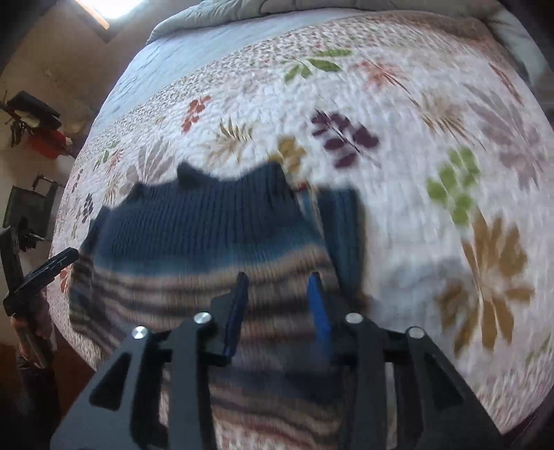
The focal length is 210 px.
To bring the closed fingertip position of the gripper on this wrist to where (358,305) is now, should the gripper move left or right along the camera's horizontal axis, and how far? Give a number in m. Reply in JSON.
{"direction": "right", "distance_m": 0.068}

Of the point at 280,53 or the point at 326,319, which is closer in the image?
the point at 326,319

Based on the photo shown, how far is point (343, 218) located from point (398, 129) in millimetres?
135

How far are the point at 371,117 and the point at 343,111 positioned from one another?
38 mm

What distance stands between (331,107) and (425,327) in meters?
0.279

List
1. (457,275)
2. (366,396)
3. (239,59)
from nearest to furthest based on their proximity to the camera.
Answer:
(366,396) → (457,275) → (239,59)

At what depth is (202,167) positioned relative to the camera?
0.291m

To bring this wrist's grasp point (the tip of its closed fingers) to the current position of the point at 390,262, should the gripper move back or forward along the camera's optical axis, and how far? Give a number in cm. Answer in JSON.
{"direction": "forward", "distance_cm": 4.1}

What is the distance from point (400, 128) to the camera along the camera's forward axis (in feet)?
0.663

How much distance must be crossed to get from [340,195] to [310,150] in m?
0.076

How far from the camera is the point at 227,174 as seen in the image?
273 millimetres

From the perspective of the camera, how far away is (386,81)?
0.744 feet

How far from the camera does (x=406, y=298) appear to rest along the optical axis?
0.507 feet

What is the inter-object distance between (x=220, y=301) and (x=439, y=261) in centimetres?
18.3

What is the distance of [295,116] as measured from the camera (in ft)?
0.871

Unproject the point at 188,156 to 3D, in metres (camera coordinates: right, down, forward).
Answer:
(-0.148, -0.116, 0.313)

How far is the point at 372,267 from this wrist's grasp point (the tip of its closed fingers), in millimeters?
95

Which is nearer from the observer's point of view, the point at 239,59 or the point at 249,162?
the point at 249,162

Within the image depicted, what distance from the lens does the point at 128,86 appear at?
649 mm

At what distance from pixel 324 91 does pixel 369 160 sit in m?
0.144

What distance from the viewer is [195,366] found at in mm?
54

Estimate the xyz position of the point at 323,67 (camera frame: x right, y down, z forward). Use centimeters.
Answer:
(7.7, -27.4, 28.4)

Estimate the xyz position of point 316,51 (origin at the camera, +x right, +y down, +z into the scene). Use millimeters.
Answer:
(76, -353, 312)

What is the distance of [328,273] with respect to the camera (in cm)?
16.9

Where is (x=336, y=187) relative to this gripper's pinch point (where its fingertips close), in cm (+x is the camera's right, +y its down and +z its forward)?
(5.8, -7.7, 8.3)

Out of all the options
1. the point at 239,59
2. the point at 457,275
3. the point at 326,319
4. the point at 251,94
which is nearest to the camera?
the point at 326,319
